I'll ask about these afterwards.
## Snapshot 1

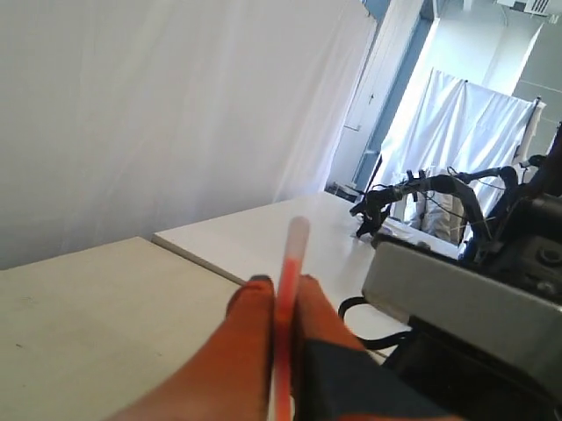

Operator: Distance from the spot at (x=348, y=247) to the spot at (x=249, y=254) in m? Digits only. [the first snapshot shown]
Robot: 0.50
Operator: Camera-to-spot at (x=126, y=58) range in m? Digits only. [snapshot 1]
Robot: 0.92
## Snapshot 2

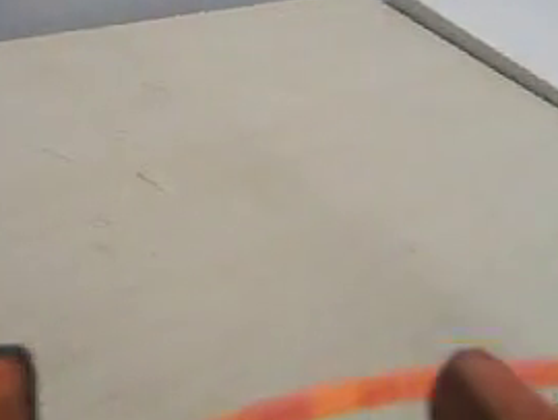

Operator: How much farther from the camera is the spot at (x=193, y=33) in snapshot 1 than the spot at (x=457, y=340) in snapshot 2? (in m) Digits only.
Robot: 0.47
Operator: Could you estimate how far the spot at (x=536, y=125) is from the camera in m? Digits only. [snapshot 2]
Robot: 0.91
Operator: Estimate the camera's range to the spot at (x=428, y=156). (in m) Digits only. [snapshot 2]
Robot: 0.80
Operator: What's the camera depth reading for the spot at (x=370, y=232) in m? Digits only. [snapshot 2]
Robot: 0.69
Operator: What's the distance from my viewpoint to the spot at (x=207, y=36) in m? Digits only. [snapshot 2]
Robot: 0.86
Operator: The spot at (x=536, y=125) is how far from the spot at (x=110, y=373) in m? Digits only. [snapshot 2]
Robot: 0.53
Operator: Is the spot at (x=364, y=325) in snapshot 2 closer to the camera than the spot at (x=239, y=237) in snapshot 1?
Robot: yes
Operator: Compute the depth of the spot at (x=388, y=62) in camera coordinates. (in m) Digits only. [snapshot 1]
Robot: 4.91
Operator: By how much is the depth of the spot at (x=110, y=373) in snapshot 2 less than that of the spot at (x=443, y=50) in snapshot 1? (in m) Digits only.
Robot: 4.79
